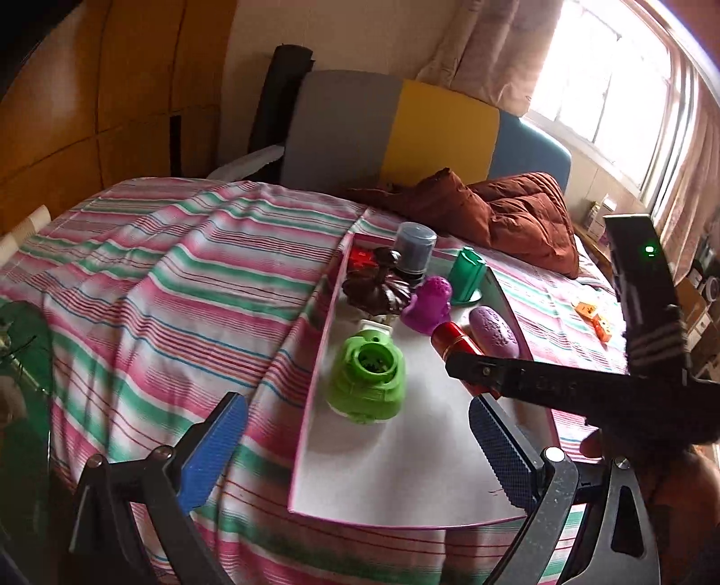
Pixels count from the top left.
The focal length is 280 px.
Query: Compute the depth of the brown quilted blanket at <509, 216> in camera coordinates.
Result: 485 millimetres.
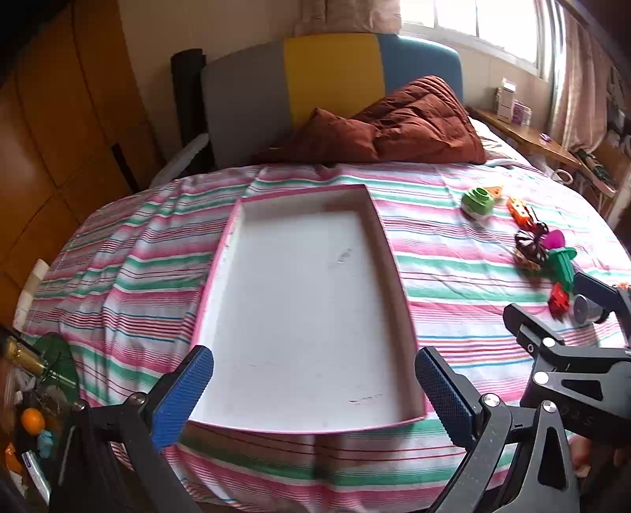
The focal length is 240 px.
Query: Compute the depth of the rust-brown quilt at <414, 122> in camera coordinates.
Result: 419 millimetres.
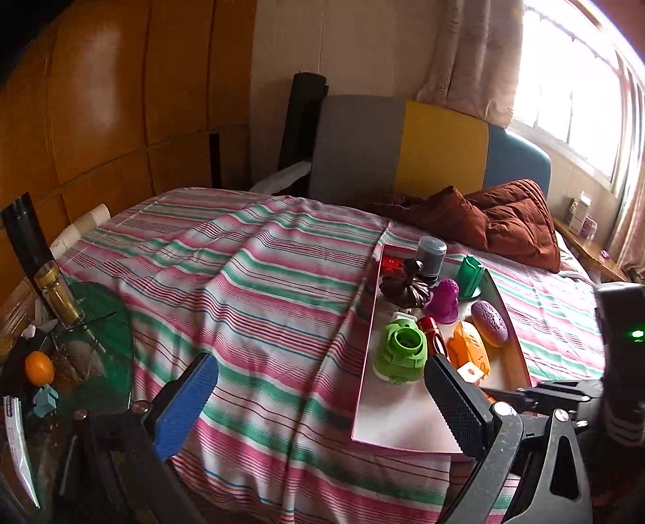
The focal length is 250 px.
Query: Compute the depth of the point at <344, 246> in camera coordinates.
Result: 425 millimetres.
